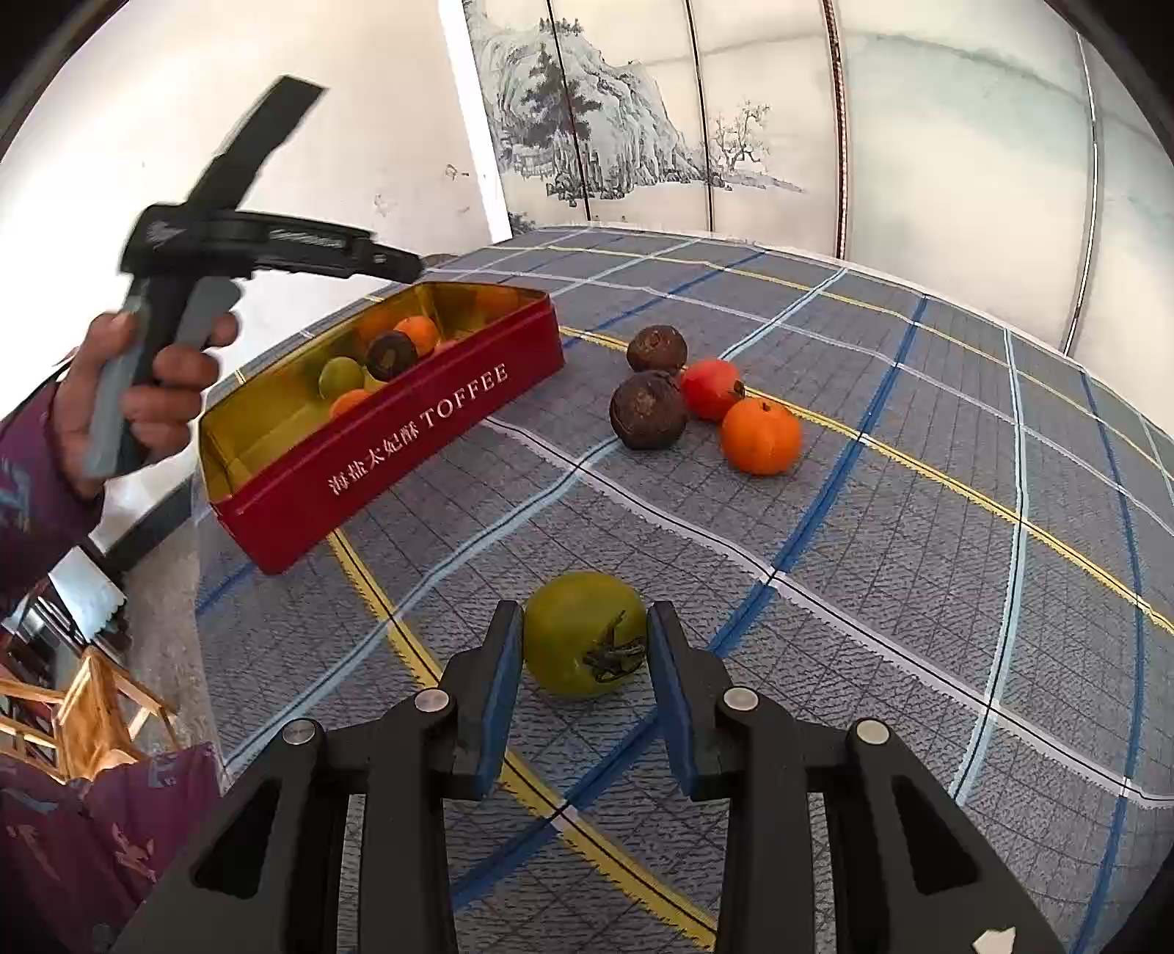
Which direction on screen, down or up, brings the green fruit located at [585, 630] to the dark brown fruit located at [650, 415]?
up
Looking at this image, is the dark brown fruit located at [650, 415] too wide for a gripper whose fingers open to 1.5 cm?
yes
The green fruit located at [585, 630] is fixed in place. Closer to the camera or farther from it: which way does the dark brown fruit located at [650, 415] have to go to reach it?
closer
